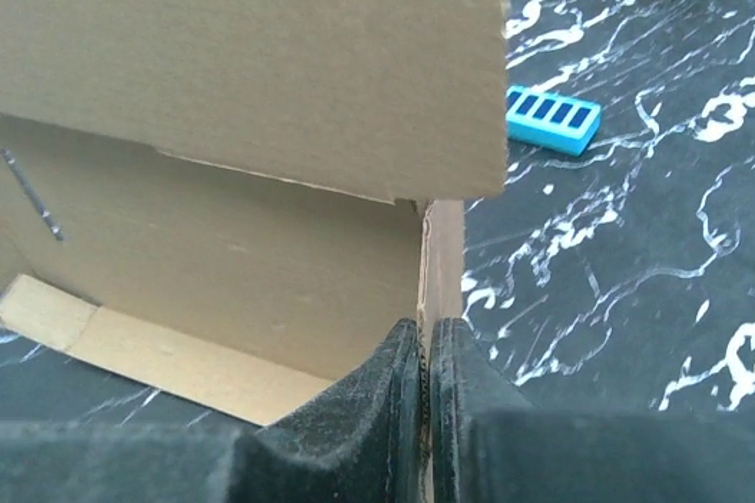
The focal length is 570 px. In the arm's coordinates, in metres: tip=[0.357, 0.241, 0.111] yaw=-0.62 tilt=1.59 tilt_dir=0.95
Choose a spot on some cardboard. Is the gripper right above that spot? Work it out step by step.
Cardboard: at (313, 52)
Spot straight below the gripper: (428, 332)
Error right in the picture: about -0.005 m
Error up in the picture: about 0.006 m
Picture right, in the arm's axes = (cos(yaw), sin(yaw)) = (cos(-0.62), sin(-0.62)) = (0.814, -0.581)
Picture up, in the arm's axes = (-sin(yaw), cos(yaw)) = (0.581, 0.814)
Move = error right * picture right + error up * picture up = -0.005 * (0.814, -0.581) + 0.006 * (0.581, 0.814) = (-0.001, 0.008) m
Goal = tip + move = (0.357, 0.241) + (-0.001, 0.008) = (0.356, 0.249) m
Length of the move = sqrt((-0.001)^2 + 0.008^2) = 0.008 m
Lined up (within 0.02 m)? 0.008 < 0.02, so yes
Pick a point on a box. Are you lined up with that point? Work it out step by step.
Box: at (252, 121)
Spot straight below the gripper: (428, 332)
Error right in the picture: about -0.025 m
Error up in the picture: about 0.012 m
Picture right, in the arm's axes = (cos(yaw), sin(yaw)) = (cos(-0.62), sin(-0.62)) = (0.814, -0.581)
Picture up, in the arm's axes = (-sin(yaw), cos(yaw)) = (0.581, 0.814)
Move = error right * picture right + error up * picture up = -0.025 * (0.814, -0.581) + 0.012 * (0.581, 0.814) = (-0.013, 0.024) m
Goal = tip + move = (0.357, 0.241) + (-0.013, 0.024) = (0.344, 0.265) m
Length of the move = sqrt((-0.013)^2 + 0.024^2) = 0.027 m
Lined up (within 0.02 m)? 0.027 >= 0.02, so no
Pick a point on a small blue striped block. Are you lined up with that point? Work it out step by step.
Small blue striped block: at (562, 123)
Spot straight below the gripper: (428, 332)
Error right in the picture: about 0.060 m
Error up in the picture: about 0.179 m
Picture right, in the arm's axes = (cos(yaw), sin(yaw)) = (cos(-0.62), sin(-0.62)) = (0.814, -0.581)
Picture up, in the arm's axes = (-sin(yaw), cos(yaw)) = (0.581, 0.814)
Move = error right * picture right + error up * picture up = 0.060 * (0.814, -0.581) + 0.179 * (0.581, 0.814) = (0.153, 0.111) m
Goal = tip + move = (0.357, 0.241) + (0.153, 0.111) = (0.510, 0.352) m
Length of the move = sqrt(0.153^2 + 0.111^2) = 0.189 m
Lined up (within 0.02 m)? 0.189 >= 0.02, so no
